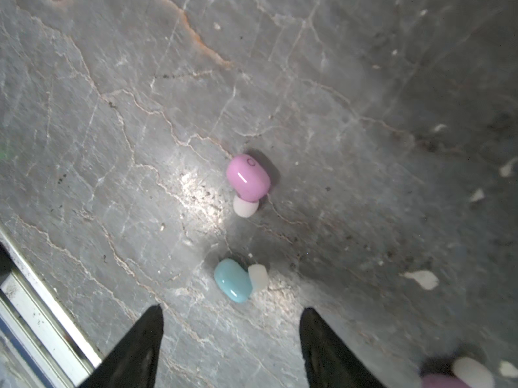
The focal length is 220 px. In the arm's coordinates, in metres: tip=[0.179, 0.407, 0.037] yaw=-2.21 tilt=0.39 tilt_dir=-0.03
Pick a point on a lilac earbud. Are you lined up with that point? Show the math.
Lilac earbud: pixel (249, 178)
Going straight down, the gripper lands at: (242, 296)
Offset right in the picture ≈ 0.003 m
Offset up in the picture ≈ 0.055 m
Picture right, in the arm's axes = (cos(yaw), sin(yaw)) = (cos(-2.21), sin(-2.21)) = (-0.597, -0.803)
Picture up, in the arm's axes = (-sin(yaw), cos(yaw)) = (0.803, -0.597)
Move = offset right · picture right + offset up · picture up = 0.003 · (-0.597, -0.803) + 0.055 · (0.803, -0.597) = (0.042, -0.035) m
Target = tip + move = (0.179, 0.407) + (0.042, -0.035) = (0.221, 0.372) m
Length of the move = √(0.042² + (-0.035)²) = 0.055 m
Lined up (within 0.02 m)? 0.055 ≥ 0.02, so no
